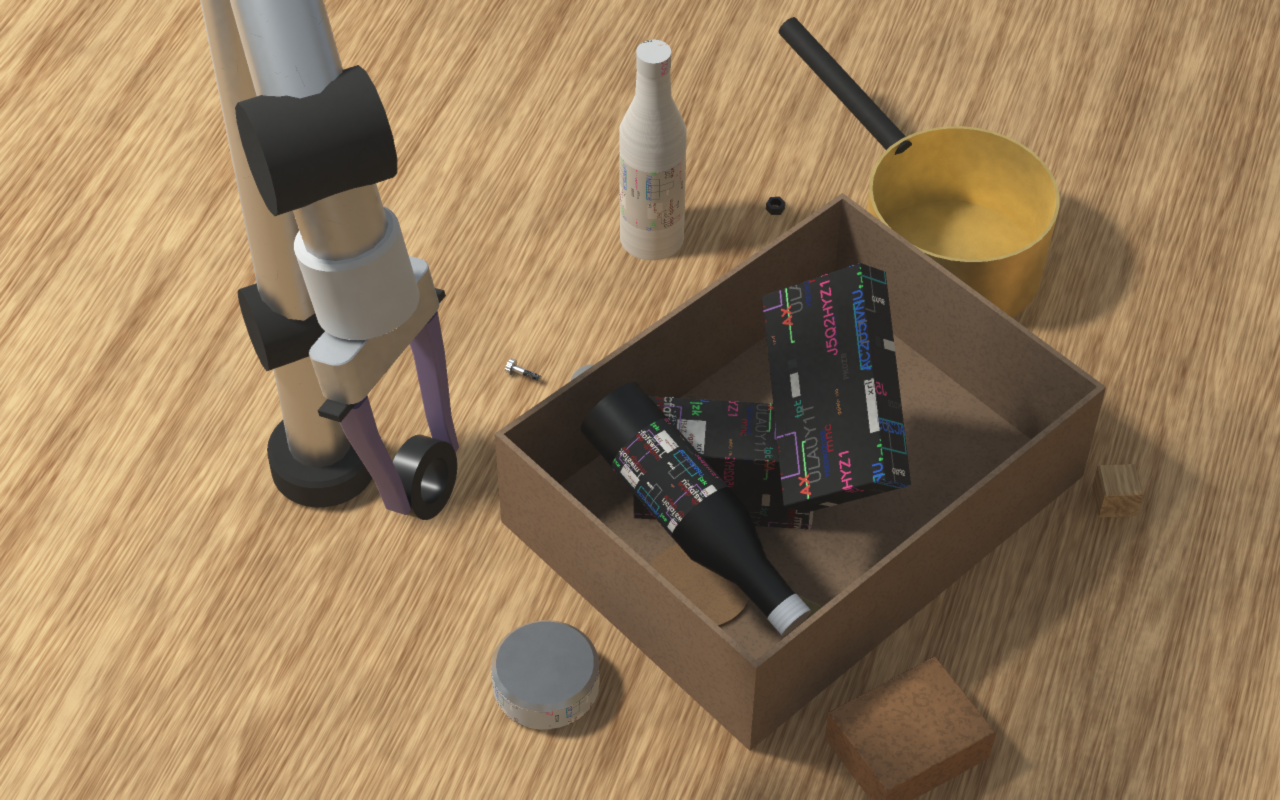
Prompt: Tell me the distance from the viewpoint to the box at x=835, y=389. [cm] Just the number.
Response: 177

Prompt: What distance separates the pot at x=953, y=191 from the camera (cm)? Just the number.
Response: 212

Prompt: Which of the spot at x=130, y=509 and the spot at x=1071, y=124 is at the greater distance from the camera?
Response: spot at x=1071, y=124

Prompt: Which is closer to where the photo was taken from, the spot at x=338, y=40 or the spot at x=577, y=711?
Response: spot at x=577, y=711

